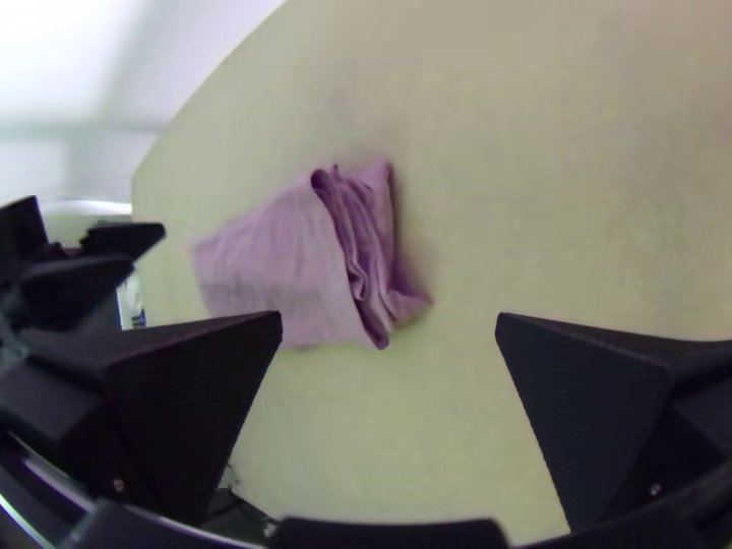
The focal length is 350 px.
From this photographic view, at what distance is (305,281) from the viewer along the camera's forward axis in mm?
341

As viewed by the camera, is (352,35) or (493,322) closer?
(493,322)

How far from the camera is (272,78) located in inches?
13.53

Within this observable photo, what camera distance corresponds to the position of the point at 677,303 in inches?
6.00

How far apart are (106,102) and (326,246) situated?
62.0 centimetres

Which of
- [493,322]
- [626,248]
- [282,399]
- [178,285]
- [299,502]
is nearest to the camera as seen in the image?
[626,248]

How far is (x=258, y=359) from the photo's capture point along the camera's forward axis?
3.67 inches

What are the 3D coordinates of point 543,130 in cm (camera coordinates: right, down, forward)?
(11.4, -9.1, 19.1)

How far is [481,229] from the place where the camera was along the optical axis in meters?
0.230

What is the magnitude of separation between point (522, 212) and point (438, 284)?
0.081 meters

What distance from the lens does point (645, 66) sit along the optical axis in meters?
0.136

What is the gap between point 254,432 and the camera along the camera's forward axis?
478mm

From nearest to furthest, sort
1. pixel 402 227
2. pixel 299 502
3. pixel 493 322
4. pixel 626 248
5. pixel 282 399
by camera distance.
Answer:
1. pixel 626 248
2. pixel 493 322
3. pixel 402 227
4. pixel 282 399
5. pixel 299 502

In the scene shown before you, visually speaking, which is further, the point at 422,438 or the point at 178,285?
the point at 178,285

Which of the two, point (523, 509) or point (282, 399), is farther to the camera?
point (282, 399)

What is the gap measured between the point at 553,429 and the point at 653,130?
19.3 centimetres

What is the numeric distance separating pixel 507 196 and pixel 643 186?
0.093 metres

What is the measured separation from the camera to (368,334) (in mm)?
300

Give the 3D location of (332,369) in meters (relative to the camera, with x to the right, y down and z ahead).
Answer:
(-0.034, 0.096, 0.341)

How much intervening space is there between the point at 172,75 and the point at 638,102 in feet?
2.314

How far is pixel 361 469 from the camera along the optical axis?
345 mm

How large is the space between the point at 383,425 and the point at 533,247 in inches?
8.38

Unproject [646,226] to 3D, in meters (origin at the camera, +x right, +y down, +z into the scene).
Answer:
(0.169, -0.024, 0.160)
